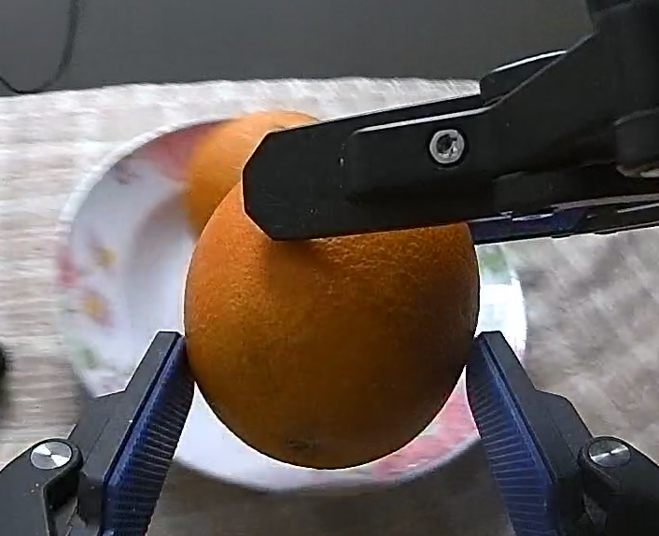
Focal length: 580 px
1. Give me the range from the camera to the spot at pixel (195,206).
20.9 centimeters, roughly.
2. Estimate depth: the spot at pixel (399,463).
About 16.8 centimeters.
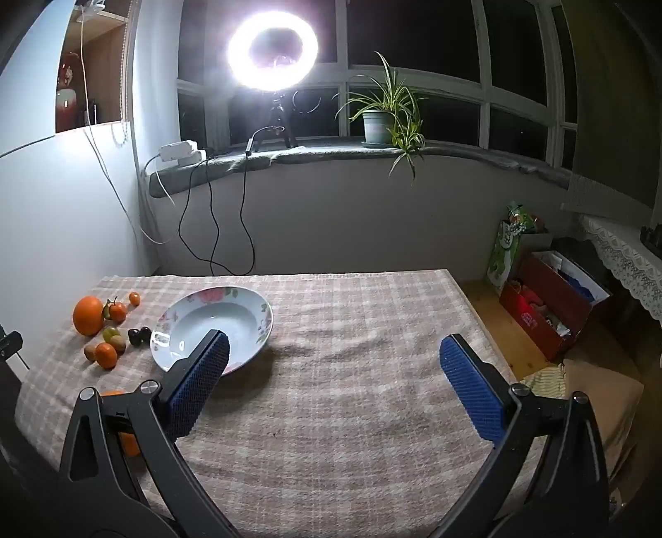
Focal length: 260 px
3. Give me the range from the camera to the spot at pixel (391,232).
74.0 centimeters, roughly.
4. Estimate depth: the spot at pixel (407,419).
About 21.3 centimeters.
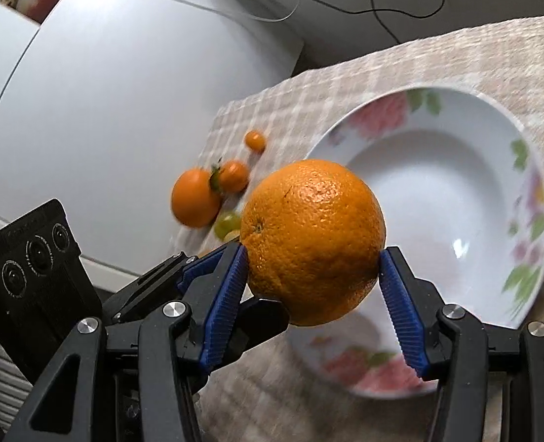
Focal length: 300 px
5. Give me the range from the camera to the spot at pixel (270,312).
11.4 centimeters, roughly.
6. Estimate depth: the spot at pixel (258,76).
About 59.9 centimeters.
